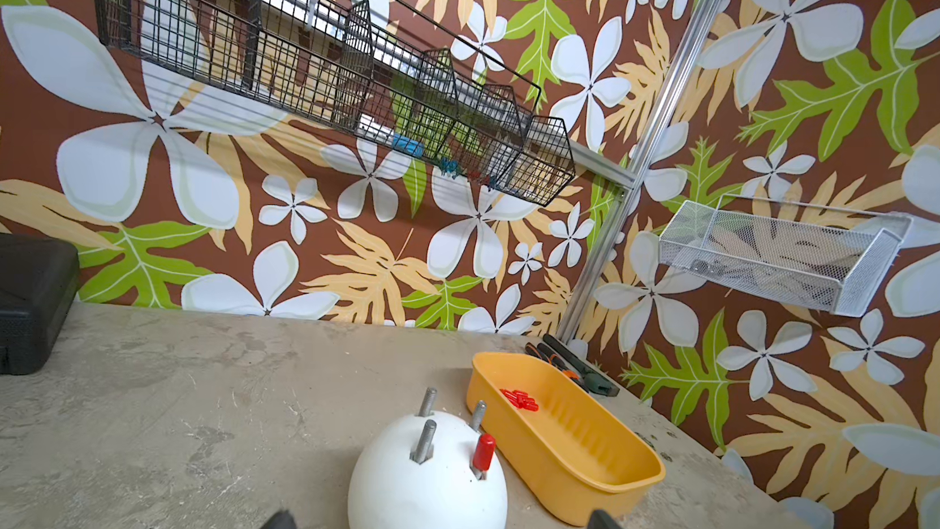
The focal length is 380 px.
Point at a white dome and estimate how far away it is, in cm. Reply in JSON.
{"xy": [426, 525], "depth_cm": 23.2}
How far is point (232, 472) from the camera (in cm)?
32.3
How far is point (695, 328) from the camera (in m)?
0.771
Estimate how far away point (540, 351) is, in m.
0.782
